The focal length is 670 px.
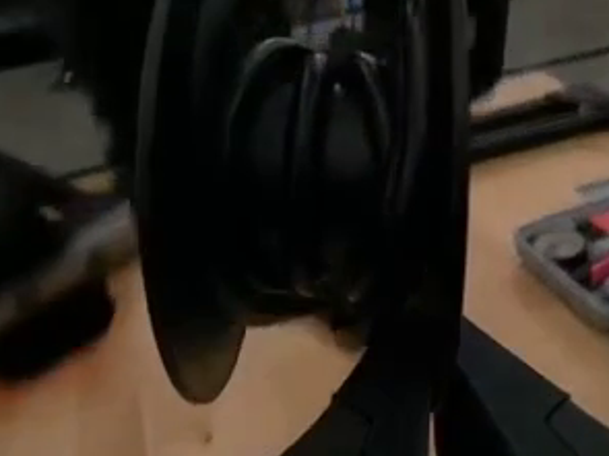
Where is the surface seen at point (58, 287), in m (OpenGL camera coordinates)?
(-0.069, -0.017, -0.196)

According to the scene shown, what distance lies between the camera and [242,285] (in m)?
0.114

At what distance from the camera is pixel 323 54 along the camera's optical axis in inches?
4.18

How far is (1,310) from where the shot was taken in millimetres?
188

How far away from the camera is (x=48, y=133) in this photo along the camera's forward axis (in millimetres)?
3059

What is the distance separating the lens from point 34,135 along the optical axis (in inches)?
121.32

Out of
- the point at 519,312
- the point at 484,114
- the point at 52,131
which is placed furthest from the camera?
the point at 52,131

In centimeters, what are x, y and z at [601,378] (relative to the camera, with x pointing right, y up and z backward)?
(19.1, -9.7, -41.4)

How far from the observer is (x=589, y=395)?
1.327 feet

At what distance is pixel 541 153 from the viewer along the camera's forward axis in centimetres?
67.7

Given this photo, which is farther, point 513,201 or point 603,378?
point 513,201

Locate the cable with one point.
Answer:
(411,161)

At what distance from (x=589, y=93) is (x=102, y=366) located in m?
0.587

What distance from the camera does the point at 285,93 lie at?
0.109 meters

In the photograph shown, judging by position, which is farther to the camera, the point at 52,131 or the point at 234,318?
the point at 52,131

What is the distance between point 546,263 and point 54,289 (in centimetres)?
38.6

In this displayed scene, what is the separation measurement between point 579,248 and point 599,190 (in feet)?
0.283

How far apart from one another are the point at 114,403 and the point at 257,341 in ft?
0.346
